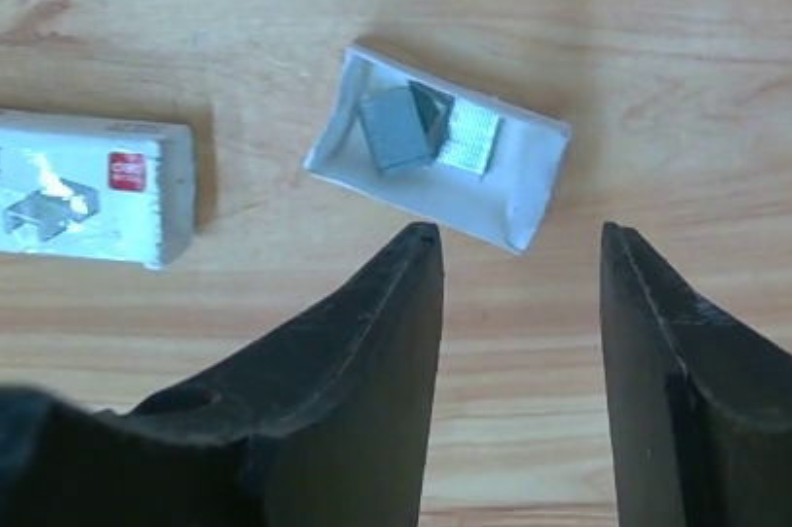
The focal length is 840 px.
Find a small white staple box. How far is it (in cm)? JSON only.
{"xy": [51, 183], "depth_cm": 18.5}
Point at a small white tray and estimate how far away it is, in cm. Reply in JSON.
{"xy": [491, 207], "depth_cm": 19.7}
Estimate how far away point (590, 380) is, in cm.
21.6
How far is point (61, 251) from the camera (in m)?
0.19
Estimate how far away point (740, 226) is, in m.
0.20
